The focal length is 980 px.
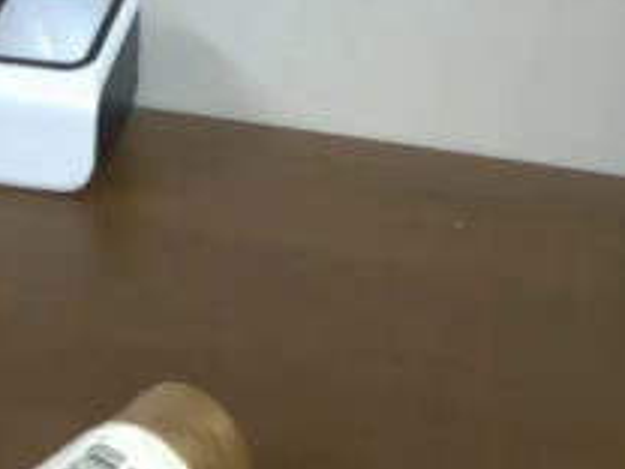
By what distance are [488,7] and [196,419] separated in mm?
366

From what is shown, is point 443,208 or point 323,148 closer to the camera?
point 443,208

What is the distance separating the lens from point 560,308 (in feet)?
1.562

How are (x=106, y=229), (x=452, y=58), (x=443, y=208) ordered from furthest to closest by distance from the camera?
1. (x=452, y=58)
2. (x=443, y=208)
3. (x=106, y=229)

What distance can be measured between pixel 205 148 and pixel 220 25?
82mm

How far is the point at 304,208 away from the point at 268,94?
4.88 inches

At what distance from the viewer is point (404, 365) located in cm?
42.4

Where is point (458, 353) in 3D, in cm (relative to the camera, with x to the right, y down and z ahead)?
(6.4, 5.2, 43.5)

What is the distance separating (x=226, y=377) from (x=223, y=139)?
0.797ft

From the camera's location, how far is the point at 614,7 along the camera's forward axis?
1.891 ft

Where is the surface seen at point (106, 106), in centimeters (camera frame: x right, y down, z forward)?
(-11.4, -7.1, 53.7)

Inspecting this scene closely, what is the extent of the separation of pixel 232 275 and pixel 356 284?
0.060 metres

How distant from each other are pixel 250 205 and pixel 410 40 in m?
0.154

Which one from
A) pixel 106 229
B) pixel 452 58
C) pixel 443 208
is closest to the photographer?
pixel 106 229

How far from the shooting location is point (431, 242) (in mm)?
523

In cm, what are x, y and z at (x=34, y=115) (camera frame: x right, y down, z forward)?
(-14.8, -6.3, 51.2)

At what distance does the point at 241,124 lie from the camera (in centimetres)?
64.2

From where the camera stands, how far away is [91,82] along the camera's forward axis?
516 millimetres

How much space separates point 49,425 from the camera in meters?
0.368

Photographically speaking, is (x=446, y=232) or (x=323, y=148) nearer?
(x=446, y=232)

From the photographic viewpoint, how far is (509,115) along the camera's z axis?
616 mm

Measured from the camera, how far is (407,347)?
1.431ft
